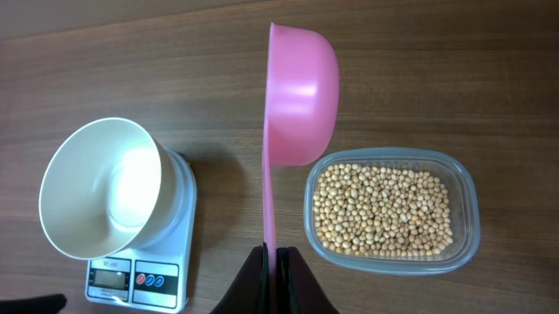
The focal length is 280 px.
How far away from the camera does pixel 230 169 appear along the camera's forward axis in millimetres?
404

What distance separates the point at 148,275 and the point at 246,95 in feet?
0.933

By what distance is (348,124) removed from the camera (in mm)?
381

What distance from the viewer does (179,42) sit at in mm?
492

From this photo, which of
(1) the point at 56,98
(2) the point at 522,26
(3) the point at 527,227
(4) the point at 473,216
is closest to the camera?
(4) the point at 473,216

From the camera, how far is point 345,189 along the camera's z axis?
299 mm

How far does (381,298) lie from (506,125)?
0.254m

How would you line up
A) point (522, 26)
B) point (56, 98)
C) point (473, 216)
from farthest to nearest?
point (56, 98), point (522, 26), point (473, 216)

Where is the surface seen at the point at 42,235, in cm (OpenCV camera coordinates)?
(-37.7, 12.8, 45.1)

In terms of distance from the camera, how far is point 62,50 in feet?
1.840

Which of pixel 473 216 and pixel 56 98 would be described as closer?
pixel 473 216

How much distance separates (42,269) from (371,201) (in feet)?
1.637

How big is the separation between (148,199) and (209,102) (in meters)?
0.170

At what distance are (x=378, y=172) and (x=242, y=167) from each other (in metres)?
0.184

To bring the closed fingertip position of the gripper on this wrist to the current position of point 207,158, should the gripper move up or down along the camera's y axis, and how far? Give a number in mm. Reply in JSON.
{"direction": "up", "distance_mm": 32}

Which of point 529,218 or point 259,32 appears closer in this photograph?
point 529,218

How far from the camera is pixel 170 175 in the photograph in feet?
1.113

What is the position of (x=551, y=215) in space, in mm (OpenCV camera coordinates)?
(295, 63, 301)

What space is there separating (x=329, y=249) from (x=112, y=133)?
30.3 centimetres

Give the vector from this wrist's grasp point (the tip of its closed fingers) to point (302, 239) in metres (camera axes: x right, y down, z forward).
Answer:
(0.033, 0.069, 0.261)

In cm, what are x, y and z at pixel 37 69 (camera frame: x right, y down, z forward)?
(-48.1, -17.6, 56.3)

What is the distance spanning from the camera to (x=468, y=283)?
302mm

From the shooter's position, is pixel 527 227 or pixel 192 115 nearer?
pixel 527 227

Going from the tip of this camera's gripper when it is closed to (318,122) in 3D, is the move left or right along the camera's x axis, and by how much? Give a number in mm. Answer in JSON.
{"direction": "right", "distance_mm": 18}

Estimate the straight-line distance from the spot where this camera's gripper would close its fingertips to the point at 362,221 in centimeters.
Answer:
21.9

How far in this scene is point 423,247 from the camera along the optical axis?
288mm

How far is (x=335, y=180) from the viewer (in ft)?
0.985
